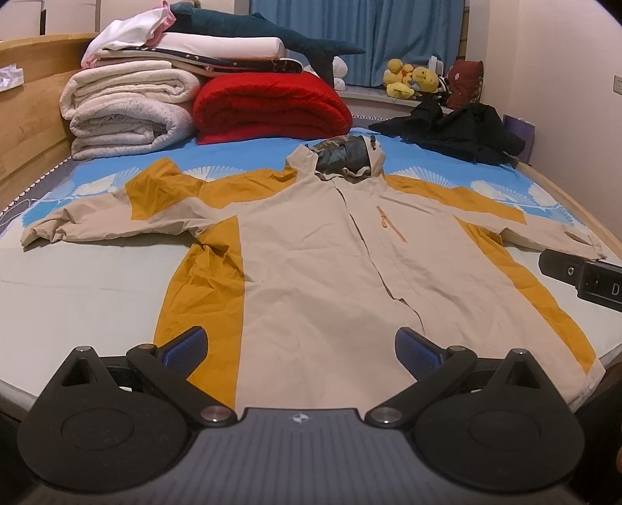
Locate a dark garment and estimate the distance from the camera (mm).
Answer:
[463, 132], 1041 mm

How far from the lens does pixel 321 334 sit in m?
0.335

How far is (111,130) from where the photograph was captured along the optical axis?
0.864 metres

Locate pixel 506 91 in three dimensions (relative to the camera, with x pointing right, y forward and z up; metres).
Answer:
(1.302, 1.286, 1.095)

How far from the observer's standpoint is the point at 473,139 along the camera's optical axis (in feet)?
3.325

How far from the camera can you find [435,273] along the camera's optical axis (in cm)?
42.2

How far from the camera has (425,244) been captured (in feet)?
1.641

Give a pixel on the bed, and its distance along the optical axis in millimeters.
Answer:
[78, 288], 379 millimeters

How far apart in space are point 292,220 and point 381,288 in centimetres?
21.8

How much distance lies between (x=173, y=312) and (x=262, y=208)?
0.302 meters

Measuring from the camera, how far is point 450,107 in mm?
1478

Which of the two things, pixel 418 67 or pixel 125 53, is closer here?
pixel 125 53

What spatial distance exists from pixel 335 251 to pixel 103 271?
1.338 feet

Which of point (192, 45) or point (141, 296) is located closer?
point (141, 296)

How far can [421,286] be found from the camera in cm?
40.8

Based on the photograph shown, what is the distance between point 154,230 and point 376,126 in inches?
44.15

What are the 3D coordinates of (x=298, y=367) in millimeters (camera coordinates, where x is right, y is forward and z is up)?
(-7, 296, -114)

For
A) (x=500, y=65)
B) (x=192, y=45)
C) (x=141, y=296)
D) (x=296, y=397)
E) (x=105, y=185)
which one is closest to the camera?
(x=296, y=397)

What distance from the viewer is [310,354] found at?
1.014 feet
